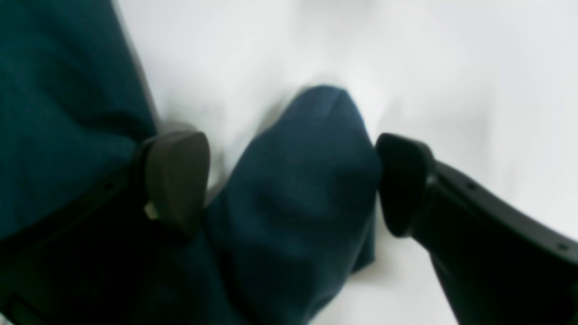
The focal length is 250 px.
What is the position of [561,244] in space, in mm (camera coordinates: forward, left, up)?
(46, -52, -15)

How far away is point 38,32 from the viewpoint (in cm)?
9.8

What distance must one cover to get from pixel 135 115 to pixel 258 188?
0.196ft

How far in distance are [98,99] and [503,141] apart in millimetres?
178

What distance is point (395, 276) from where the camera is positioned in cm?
11.9

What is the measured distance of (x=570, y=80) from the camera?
11.0 centimetres

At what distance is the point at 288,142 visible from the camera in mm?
102

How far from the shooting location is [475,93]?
11.4cm

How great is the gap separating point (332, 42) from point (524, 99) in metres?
0.092

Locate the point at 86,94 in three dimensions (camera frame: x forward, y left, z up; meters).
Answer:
(0.101, 0.083, 0.028)

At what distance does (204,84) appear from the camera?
12.5cm

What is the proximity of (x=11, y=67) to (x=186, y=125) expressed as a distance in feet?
0.223

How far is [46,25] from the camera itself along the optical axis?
0.099 meters

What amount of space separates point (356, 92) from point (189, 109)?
8.3 cm

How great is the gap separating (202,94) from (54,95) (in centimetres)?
5.8

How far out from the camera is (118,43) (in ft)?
0.352

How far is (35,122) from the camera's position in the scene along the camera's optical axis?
0.318 ft

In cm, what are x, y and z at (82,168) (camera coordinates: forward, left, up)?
(9.7, 8.2, -0.2)
